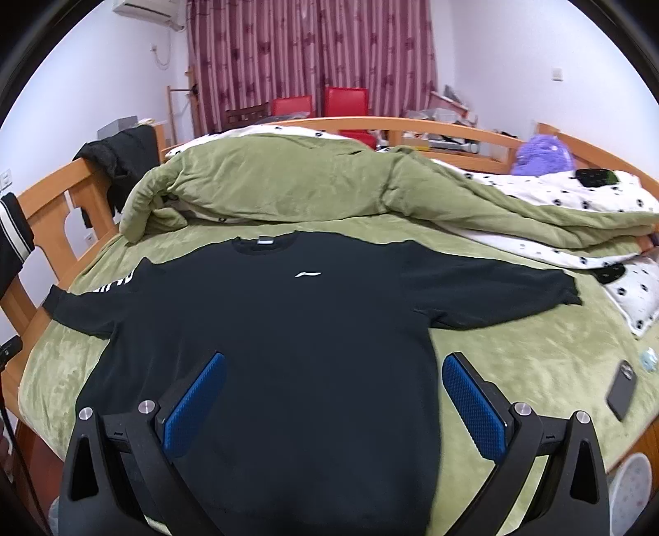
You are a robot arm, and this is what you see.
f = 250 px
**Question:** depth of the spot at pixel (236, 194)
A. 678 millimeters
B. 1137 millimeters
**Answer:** A. 678 millimeters

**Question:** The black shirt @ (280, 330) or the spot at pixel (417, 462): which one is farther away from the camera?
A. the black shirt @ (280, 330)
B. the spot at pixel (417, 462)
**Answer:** A. the black shirt @ (280, 330)

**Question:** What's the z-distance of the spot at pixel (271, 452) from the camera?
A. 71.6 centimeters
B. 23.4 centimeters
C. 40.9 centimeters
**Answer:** B. 23.4 centimeters

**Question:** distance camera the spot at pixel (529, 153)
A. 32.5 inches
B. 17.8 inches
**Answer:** A. 32.5 inches

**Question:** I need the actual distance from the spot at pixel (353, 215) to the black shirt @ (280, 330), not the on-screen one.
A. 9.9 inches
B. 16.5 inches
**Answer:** B. 16.5 inches

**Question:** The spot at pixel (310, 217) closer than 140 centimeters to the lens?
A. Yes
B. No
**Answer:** A. Yes

